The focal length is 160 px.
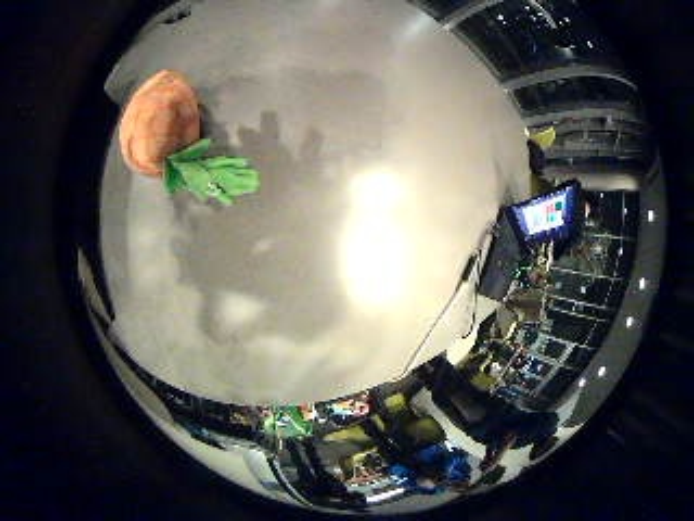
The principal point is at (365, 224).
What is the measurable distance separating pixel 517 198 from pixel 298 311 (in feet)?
2.528

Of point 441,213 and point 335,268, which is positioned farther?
point 441,213

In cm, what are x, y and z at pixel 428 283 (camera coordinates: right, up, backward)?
(10.6, -11.5, -26.5)

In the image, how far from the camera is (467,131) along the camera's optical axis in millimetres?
300

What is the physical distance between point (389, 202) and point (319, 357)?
0.241 meters

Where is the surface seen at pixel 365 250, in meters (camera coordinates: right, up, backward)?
(-0.003, -0.042, -0.204)

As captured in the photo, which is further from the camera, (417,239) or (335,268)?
(417,239)

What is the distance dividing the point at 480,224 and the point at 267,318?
44.1 cm

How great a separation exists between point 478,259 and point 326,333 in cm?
33.4

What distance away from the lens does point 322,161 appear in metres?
0.172

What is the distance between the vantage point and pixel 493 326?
196.6 cm

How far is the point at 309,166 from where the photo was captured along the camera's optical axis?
0.165 metres

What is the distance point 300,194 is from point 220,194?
0.081 m

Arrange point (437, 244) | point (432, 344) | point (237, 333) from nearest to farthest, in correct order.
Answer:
point (237, 333) < point (437, 244) < point (432, 344)

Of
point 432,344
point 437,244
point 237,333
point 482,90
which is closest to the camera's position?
point 237,333

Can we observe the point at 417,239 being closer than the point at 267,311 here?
No

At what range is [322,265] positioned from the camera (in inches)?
7.04

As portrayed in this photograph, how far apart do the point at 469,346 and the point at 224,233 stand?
1.999m

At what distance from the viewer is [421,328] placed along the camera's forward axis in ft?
0.894

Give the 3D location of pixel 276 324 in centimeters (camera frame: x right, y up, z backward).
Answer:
(-10.9, -12.7, -15.5)

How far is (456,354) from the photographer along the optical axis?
1.067 metres

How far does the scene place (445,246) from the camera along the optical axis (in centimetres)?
28.0

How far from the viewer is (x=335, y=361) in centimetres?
19.1
